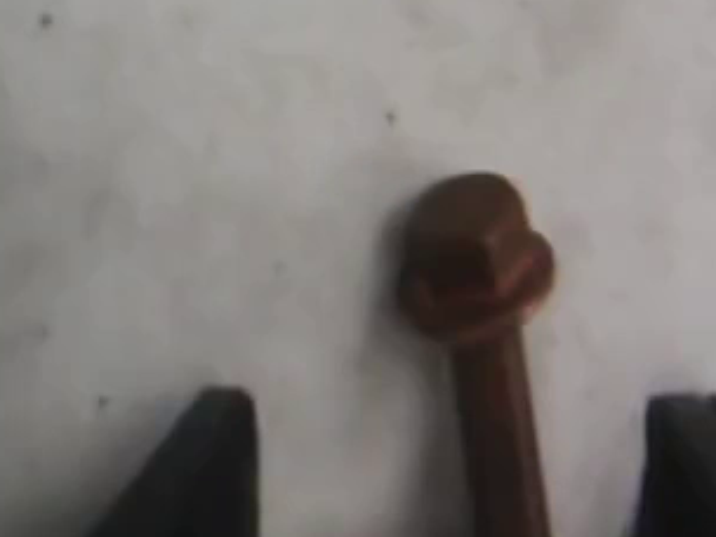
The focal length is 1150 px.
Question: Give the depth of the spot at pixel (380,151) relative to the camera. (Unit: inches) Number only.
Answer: 5.0

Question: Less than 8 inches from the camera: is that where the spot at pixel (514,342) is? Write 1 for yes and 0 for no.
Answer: 1

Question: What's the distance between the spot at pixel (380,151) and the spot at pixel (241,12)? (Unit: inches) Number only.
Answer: 0.9

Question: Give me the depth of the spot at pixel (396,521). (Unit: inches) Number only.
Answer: 5.6

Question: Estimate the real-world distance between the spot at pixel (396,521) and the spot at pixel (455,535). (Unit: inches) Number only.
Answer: 0.3

